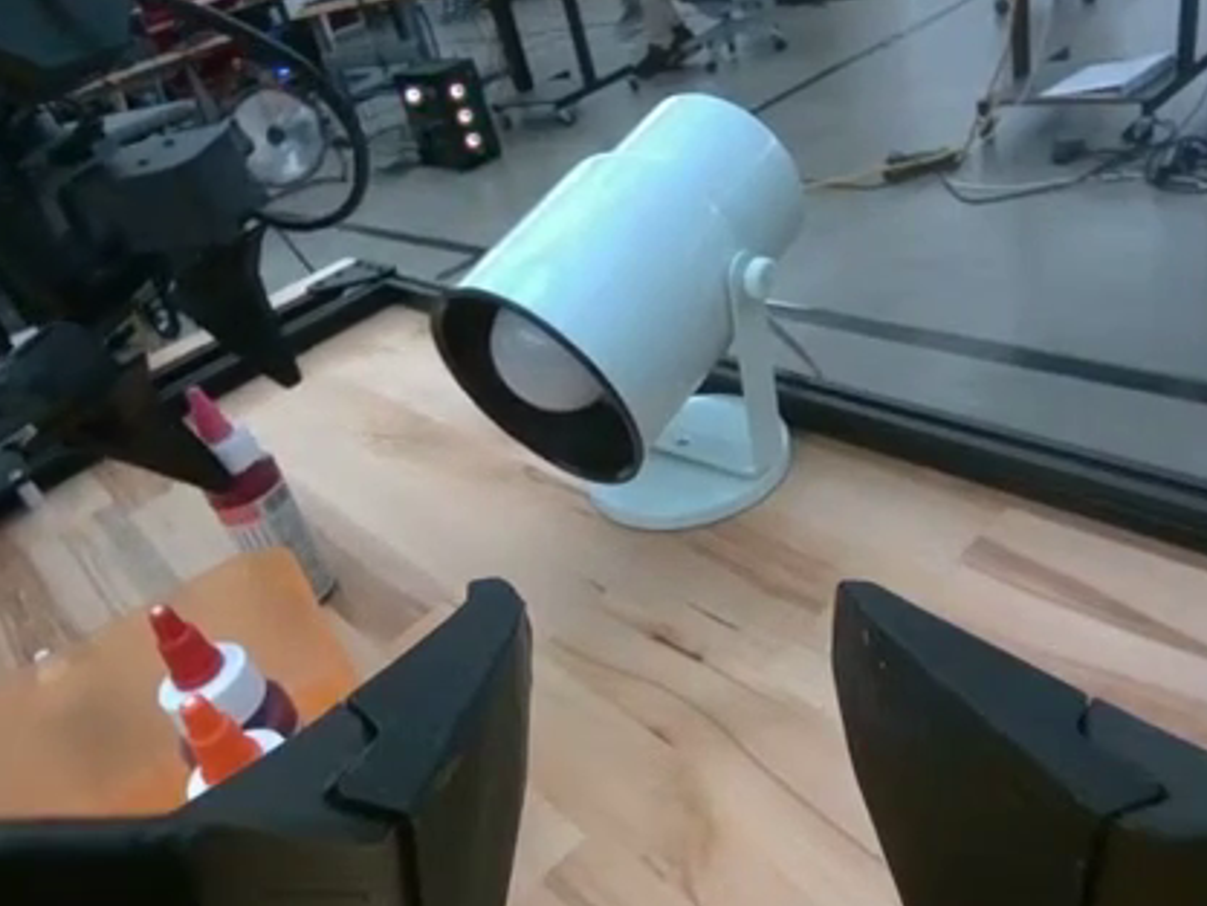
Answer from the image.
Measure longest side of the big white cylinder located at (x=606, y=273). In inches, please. About 6.9in.
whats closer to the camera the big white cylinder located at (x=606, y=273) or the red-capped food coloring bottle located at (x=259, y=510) That's the big white cylinder.
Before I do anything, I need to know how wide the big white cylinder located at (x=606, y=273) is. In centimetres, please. Approximately 9.7cm.
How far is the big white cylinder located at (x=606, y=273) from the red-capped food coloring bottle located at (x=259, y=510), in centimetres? Approximately 19.7cm.
